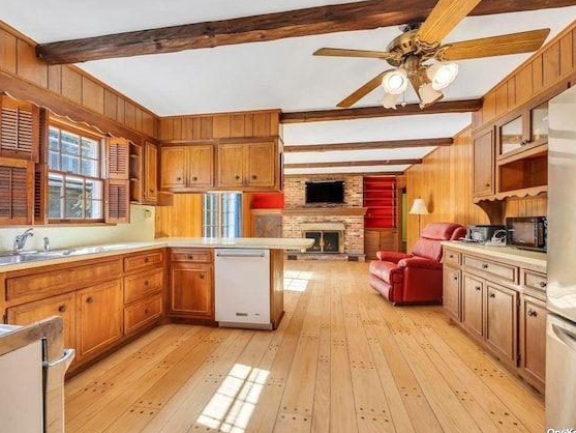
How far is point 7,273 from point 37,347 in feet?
4.95

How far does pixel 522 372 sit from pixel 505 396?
0.74 feet

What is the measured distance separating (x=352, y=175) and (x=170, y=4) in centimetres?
684

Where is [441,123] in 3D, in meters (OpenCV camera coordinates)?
(2.10, -1.27, 4.09)

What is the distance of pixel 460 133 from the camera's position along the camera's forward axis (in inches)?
176

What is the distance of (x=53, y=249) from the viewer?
2.52 m

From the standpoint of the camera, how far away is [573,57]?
2.05 meters

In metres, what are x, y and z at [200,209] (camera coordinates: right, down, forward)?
(-1.70, -0.13, 5.66)

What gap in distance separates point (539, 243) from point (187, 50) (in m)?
2.96

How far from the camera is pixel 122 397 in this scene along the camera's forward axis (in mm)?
1893

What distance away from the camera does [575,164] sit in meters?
1.13

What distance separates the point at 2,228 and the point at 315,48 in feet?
8.76

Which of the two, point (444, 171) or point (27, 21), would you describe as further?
point (444, 171)

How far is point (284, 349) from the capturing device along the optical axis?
8.54 ft

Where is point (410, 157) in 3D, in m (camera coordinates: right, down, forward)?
(2.64, -1.26, 6.43)

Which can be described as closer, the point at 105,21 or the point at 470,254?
the point at 105,21

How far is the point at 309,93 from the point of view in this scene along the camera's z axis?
3.05 meters

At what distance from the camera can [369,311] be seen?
3.70m

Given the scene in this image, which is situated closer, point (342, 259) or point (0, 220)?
point (0, 220)

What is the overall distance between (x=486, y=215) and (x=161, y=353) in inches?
149

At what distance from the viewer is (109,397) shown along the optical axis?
189 cm

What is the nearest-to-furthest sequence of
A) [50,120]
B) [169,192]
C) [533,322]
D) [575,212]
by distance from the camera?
[575,212] → [533,322] → [50,120] → [169,192]

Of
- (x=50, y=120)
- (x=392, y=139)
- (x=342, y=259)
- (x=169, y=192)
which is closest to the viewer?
(x=50, y=120)
